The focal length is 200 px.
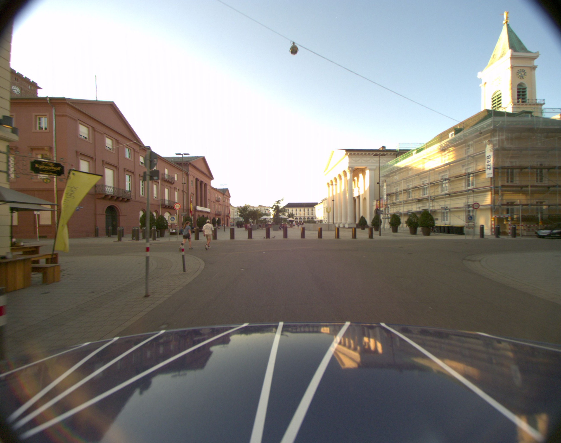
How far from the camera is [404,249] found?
1198 cm

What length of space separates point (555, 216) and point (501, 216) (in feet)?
25.6

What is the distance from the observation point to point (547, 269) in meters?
6.93

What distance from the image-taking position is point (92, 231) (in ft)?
75.2

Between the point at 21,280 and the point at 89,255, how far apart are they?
7.70 metres

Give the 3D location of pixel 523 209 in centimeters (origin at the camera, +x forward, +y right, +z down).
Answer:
(2201, 2701, -162)

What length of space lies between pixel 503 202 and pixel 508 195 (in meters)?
0.97

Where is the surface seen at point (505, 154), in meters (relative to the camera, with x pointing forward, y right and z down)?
(21.89, 24.88, -7.64)

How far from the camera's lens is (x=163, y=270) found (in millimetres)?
7411

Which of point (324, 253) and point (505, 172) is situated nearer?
point (324, 253)

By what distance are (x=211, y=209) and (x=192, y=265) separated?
61.7 metres

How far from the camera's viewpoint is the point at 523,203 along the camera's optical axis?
22.0m

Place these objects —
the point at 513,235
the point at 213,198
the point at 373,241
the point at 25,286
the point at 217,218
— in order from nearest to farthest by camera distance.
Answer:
the point at 25,286 < the point at 373,241 < the point at 513,235 < the point at 213,198 < the point at 217,218

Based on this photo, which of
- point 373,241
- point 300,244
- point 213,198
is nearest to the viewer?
point 300,244

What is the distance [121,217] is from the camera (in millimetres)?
27050

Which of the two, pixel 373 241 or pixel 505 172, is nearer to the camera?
pixel 373 241

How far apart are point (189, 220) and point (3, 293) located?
94.1ft

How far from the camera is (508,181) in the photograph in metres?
22.1

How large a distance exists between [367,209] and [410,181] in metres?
15.9

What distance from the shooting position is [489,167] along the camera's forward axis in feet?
69.0

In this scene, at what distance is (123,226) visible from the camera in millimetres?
27488

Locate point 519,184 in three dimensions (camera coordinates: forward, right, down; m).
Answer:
(21.90, 26.47, -4.33)

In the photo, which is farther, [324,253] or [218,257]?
[324,253]
